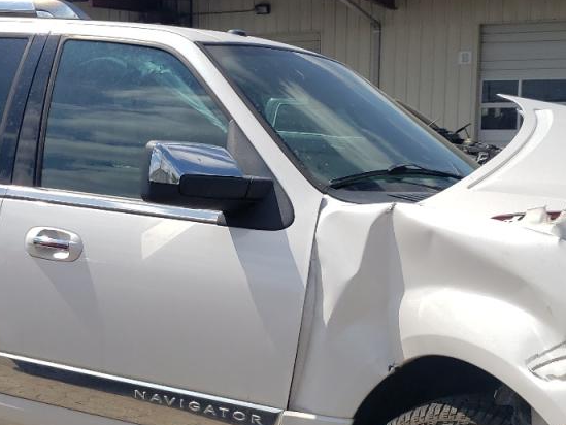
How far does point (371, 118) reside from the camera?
400 cm

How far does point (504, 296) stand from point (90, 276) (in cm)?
140

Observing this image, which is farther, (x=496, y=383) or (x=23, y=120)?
(x=23, y=120)

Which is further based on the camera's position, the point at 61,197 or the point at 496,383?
the point at 61,197

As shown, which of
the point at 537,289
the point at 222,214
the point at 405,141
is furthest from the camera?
the point at 405,141

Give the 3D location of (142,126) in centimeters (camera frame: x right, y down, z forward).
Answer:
(-49, -30, 362)

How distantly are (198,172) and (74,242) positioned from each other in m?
0.63

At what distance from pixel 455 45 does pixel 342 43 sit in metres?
1.65

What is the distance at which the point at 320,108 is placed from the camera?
381 cm

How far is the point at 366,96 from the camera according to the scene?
4.23 metres

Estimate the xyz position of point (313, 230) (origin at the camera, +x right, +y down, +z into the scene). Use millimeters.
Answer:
(92, 55, 3149)

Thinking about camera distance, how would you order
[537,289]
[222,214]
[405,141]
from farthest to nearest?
[405,141], [222,214], [537,289]

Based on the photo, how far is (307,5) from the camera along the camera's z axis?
50.7 feet

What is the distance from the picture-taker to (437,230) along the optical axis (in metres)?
2.90

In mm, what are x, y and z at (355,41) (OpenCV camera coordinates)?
(1022, -2425, 15132)

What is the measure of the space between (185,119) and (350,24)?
1187 centimetres

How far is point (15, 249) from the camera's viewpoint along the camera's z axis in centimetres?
359

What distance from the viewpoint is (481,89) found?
14.5 m

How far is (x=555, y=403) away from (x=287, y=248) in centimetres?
98

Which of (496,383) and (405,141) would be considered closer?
(496,383)

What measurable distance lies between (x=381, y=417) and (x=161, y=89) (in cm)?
136

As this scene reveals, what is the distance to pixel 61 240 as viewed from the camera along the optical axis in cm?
351

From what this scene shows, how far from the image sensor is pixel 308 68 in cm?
410
